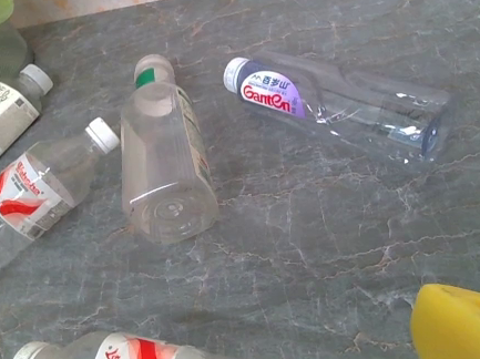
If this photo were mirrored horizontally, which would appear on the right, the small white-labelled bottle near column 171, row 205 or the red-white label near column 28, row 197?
the red-white label
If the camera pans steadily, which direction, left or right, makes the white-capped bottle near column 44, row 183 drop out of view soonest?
right
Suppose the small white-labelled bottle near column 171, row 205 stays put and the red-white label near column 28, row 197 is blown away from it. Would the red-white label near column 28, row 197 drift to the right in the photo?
no
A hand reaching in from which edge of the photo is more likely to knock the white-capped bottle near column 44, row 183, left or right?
left
